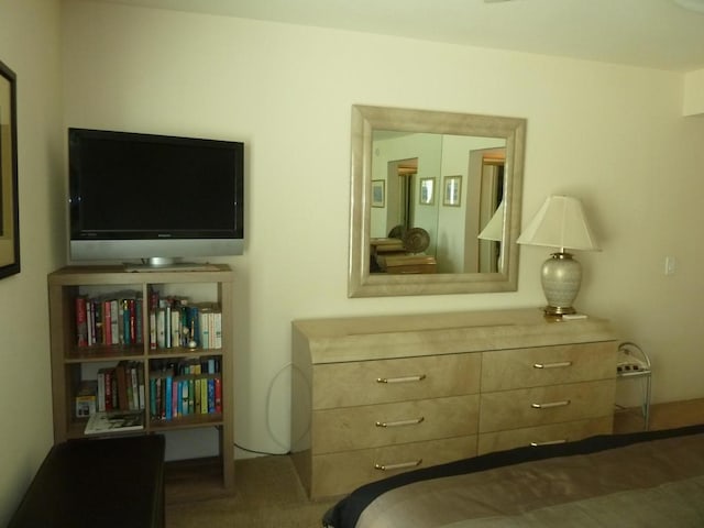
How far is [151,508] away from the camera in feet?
4.89

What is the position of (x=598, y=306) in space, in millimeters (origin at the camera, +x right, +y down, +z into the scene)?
(1560, 267, 3365)

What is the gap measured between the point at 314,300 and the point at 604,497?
172 cm

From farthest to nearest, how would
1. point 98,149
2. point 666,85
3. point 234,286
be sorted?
point 666,85, point 234,286, point 98,149

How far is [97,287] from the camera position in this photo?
247 centimetres

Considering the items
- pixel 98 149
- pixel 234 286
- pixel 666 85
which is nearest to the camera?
pixel 98 149

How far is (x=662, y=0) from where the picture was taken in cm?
222

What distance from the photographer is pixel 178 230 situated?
2.31 metres

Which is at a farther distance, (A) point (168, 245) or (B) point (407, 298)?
(B) point (407, 298)

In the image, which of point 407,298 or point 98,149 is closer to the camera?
point 98,149

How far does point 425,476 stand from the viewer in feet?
4.78

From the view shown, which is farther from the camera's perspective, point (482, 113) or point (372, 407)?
point (482, 113)

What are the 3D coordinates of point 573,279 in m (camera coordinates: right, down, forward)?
(1.20, 0.09, 2.88)

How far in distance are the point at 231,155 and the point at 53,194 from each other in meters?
0.74

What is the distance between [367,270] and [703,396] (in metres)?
2.69

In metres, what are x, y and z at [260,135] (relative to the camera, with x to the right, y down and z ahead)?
(-0.45, -0.62, 2.60)

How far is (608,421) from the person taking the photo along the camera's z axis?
9.29 ft

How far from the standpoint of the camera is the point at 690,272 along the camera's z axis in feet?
11.8

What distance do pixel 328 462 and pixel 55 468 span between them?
3.55 ft

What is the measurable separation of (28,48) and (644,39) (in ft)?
9.18

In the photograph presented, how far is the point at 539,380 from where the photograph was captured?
105 inches

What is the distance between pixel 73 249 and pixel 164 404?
767 millimetres

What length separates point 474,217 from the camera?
301cm
